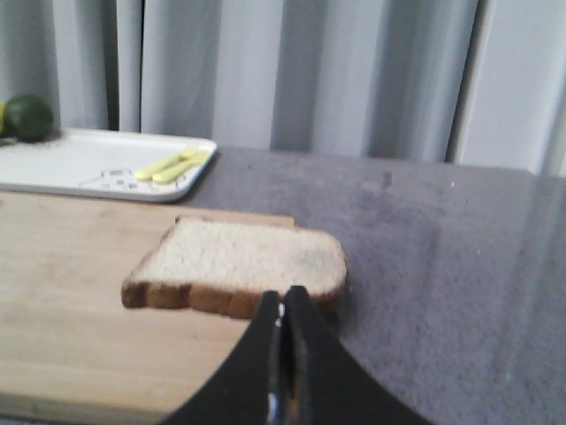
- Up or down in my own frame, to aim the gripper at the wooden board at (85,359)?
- Down
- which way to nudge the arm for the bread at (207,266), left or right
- Left
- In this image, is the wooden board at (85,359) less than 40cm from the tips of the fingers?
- Yes
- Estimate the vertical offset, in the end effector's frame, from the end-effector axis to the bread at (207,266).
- Down 7.2cm
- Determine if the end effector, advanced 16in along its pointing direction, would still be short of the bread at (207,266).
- No
